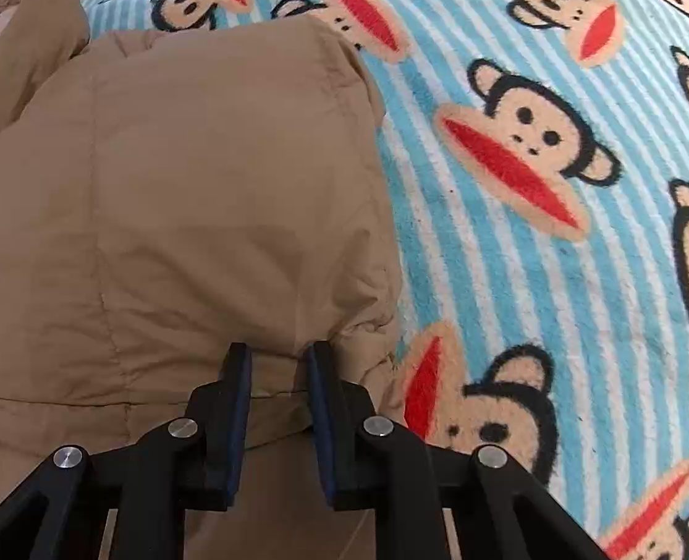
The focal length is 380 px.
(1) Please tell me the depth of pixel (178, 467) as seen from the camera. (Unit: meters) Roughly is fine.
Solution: It's roughly 0.06 m from the lens.
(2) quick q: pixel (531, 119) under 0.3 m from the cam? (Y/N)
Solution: Y.
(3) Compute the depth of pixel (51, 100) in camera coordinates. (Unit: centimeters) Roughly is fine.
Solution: I'd say 13 cm.
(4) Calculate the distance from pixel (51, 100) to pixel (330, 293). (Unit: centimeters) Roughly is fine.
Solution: About 17 cm.
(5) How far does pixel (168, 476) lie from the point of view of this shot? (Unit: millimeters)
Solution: 59 mm from the camera.
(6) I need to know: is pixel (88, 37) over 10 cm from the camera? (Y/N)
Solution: Y.
